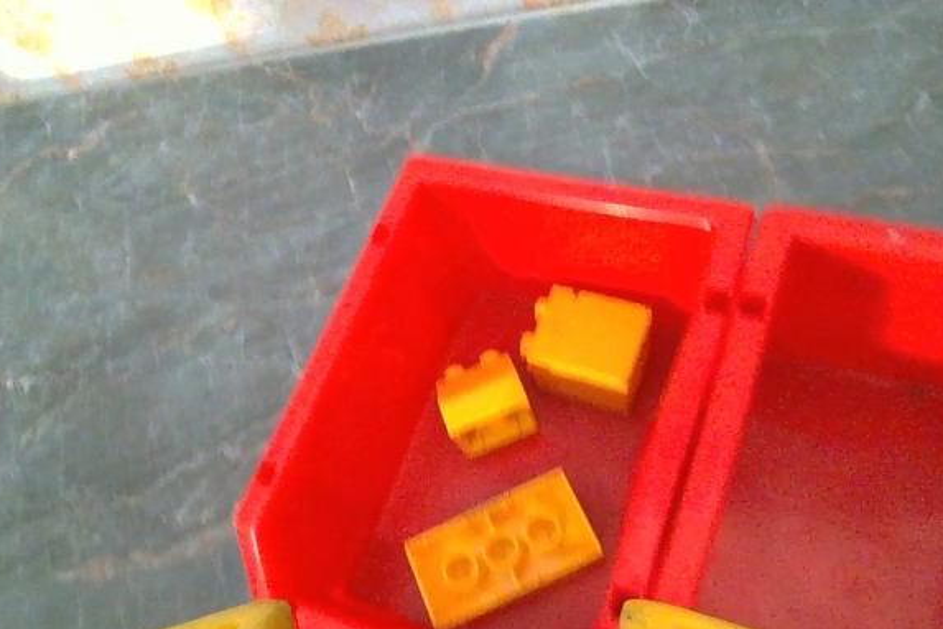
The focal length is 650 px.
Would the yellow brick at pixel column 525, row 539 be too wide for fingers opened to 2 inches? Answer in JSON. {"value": false}
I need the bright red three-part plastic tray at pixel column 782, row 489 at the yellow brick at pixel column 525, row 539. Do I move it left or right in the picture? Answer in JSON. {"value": "left"}
